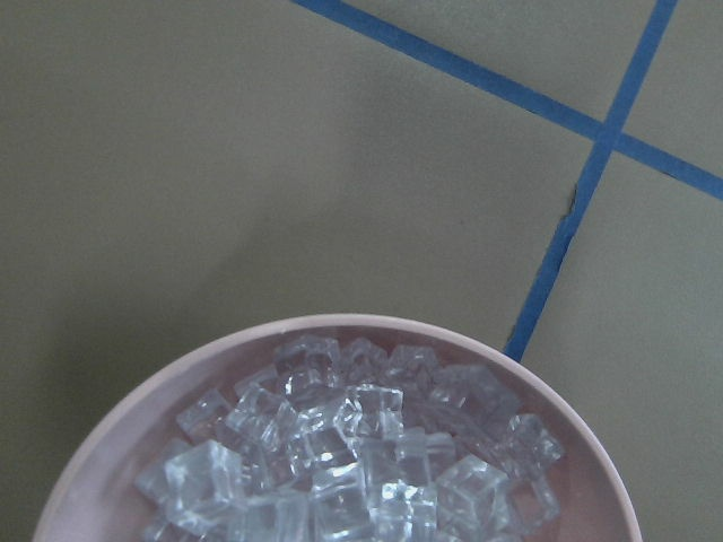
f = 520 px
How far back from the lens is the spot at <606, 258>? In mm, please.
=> 266 millimeters
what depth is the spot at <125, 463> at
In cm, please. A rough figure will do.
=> 20 centimeters
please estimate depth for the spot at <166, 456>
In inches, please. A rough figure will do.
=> 8 inches
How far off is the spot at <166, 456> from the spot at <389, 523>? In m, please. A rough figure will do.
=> 0.09 meters
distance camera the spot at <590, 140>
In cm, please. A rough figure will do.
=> 26 centimeters
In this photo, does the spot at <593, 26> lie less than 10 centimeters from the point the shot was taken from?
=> no
